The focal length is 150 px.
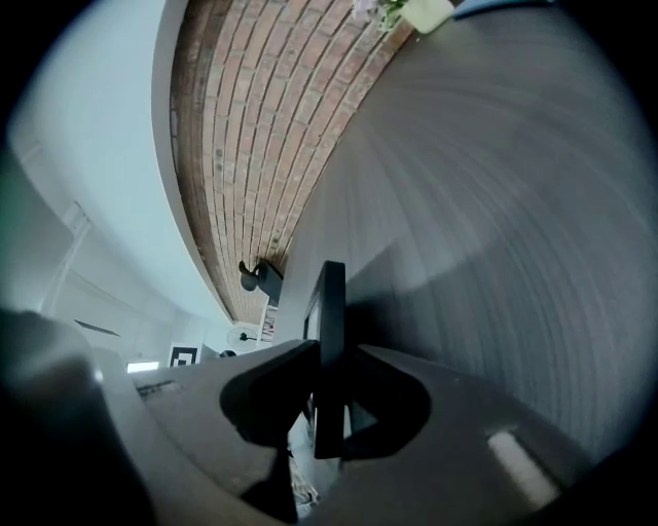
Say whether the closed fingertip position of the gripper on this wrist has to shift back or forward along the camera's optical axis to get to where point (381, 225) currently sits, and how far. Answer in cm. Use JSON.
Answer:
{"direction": "forward", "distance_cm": 4.0}

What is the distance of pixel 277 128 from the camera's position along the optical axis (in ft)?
1.44

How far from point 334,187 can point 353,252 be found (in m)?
0.23

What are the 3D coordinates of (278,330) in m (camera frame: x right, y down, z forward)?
(-0.178, 0.232, 0.494)

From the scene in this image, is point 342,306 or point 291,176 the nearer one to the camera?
point 342,306

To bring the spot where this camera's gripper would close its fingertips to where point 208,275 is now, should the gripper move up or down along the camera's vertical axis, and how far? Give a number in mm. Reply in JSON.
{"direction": "down", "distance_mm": 81}

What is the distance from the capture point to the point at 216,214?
771 mm

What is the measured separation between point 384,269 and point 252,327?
4279mm

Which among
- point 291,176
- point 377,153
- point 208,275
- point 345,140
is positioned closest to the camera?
point 377,153

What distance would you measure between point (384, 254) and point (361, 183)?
13.8 centimetres

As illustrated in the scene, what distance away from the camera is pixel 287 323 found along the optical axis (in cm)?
40.0

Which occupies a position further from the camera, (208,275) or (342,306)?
(208,275)

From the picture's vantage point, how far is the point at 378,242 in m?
0.14

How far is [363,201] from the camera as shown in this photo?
19.4 cm

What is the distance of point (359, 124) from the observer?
1.030ft

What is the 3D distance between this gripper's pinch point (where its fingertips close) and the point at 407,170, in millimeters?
165

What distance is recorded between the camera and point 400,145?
144mm

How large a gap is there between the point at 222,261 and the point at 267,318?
0.92m

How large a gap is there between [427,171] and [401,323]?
0.12m

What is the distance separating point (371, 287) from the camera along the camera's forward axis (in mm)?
136

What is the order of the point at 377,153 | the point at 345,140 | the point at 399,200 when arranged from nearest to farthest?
the point at 399,200 → the point at 377,153 → the point at 345,140

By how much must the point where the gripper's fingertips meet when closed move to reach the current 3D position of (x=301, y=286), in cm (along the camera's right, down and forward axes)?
(-6.0, 0.2, 25.5)

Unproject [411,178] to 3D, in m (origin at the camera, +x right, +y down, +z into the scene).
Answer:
(0.073, -0.076, 0.120)

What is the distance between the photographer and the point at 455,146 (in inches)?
3.12

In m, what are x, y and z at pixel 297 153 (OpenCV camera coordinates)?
(-0.125, -0.422, 0.521)

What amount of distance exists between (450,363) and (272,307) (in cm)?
194.4

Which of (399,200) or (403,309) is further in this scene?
(399,200)
